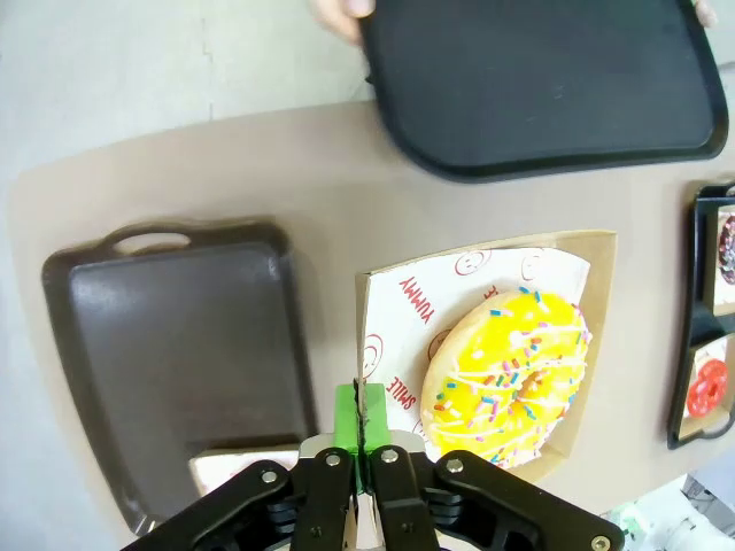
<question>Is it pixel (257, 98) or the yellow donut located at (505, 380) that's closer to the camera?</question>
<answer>The yellow donut located at (505, 380).</answer>
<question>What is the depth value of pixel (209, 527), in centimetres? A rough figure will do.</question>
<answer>7 cm.</answer>
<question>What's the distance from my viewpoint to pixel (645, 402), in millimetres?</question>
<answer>468 mm.</answer>
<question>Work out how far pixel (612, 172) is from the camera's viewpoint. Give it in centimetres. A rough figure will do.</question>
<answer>40 cm.</answer>
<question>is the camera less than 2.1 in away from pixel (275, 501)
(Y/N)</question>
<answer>N.</answer>
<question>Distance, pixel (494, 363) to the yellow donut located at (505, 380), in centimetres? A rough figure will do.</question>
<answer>1 cm.</answer>
